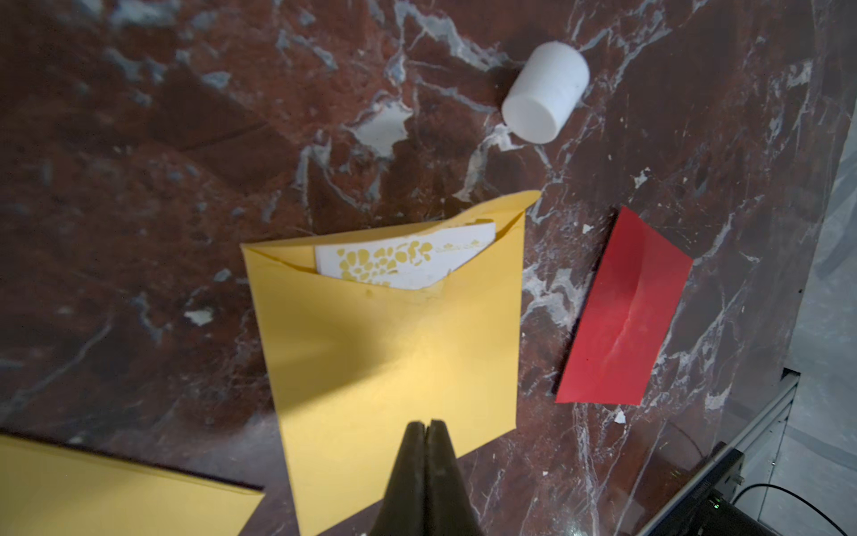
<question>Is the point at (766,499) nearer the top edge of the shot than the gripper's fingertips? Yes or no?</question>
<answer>no</answer>
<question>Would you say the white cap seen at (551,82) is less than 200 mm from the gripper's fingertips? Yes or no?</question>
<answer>yes</answer>
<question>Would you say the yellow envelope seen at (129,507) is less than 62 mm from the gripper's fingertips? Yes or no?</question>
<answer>no</answer>
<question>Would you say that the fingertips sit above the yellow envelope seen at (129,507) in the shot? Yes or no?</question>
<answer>yes</answer>
